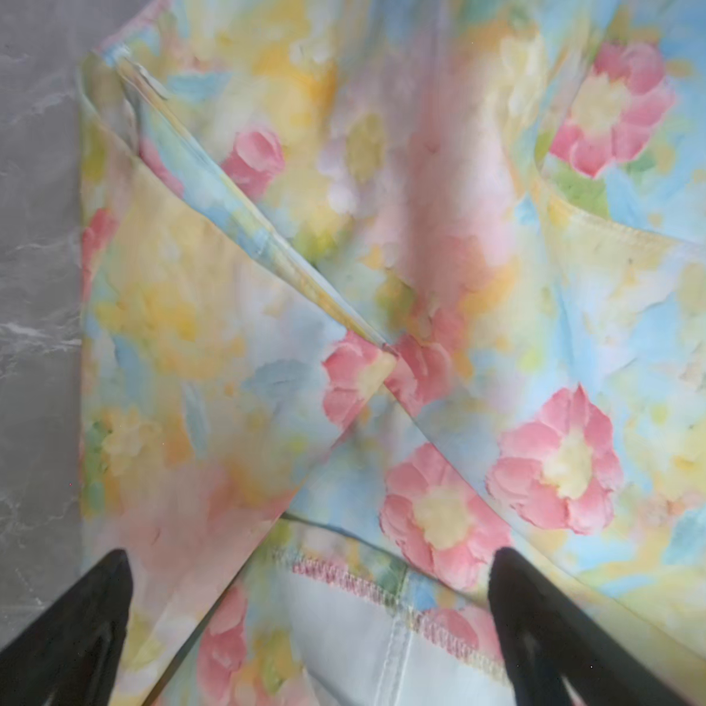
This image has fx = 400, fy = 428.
Determine if the end effector, advanced 11cm along its pointing direction, would still be short of the cloth at (489, 251). Write 1 for yes and 0 for no.
Answer: 0
How far is the cloth at (489, 251) laterally from where the fingertips are?
Answer: 5.5cm to the right
